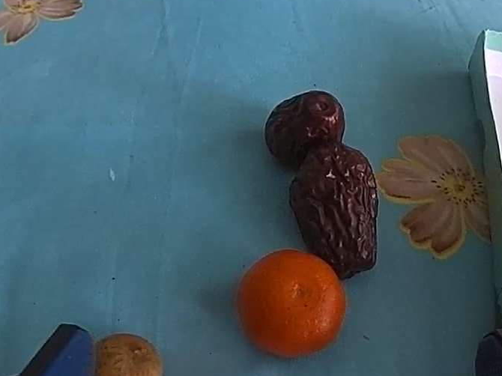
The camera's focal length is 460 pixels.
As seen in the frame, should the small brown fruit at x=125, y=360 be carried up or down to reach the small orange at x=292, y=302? up
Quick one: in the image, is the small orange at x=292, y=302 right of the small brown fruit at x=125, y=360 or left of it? right
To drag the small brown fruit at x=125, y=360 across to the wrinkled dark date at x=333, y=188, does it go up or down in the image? up
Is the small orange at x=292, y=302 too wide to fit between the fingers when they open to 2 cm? Yes.
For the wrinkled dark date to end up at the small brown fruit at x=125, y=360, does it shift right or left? left
